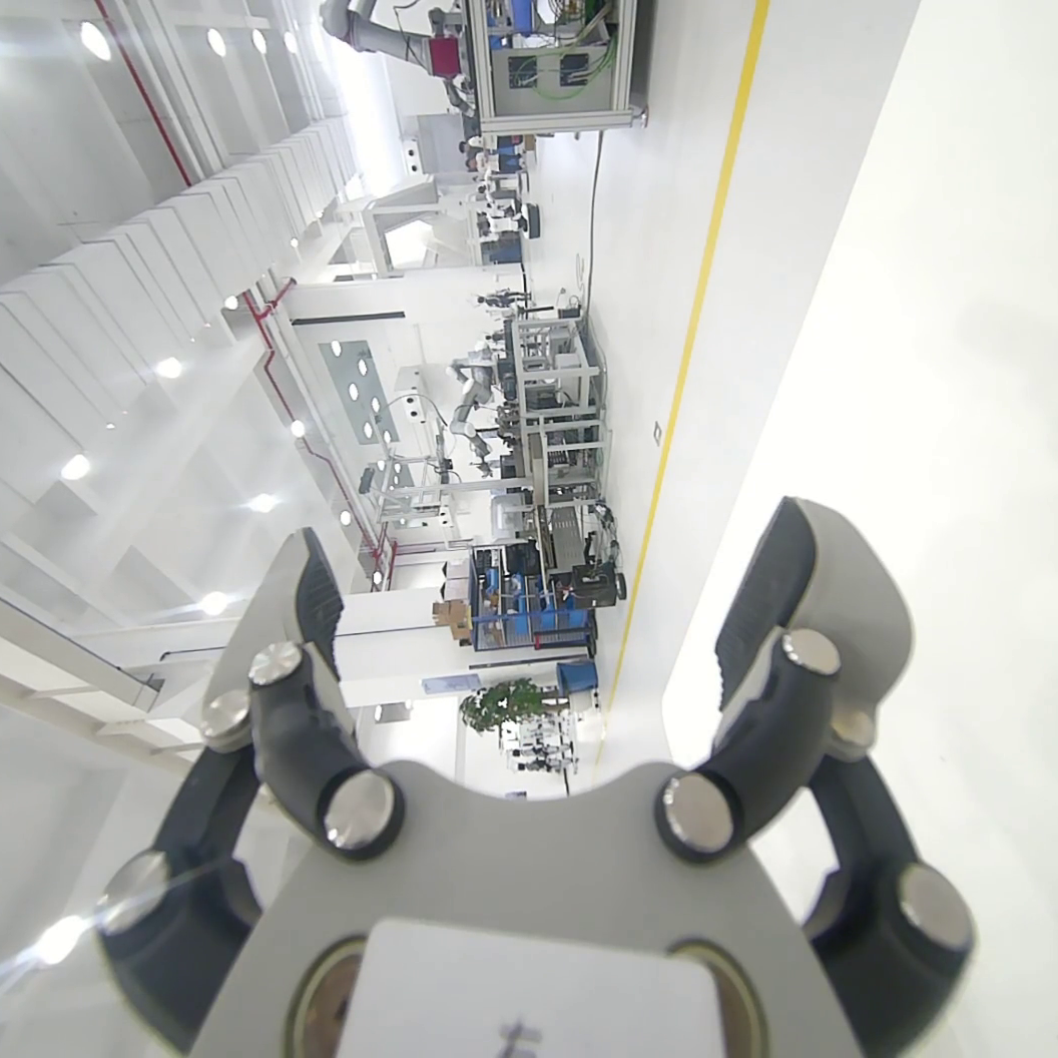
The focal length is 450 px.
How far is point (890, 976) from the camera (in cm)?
5.4
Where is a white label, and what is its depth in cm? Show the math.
Location: (434, 990)
Opposite edges: (356, 988), (714, 988)
Apparent size = 714 − 356 = 358 px
Actual size ≈ 3.6 cm
Depth = focal length × actual size / apparent size = 450 × 3.6 / 358 = 4.5 cm
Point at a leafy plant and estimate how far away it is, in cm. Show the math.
Location: (514, 699)
Opposite edges: (461, 718), (541, 691)
Apparent size = √((541 − 461)² + (718 − 691)²) = 84 px
Actual size ≈ 114.1 cm
Depth = focal length × actual size / apparent size = 450 × 114.1 / 84 = 611.2 cm
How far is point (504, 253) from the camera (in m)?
5.535
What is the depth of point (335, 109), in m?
5.066
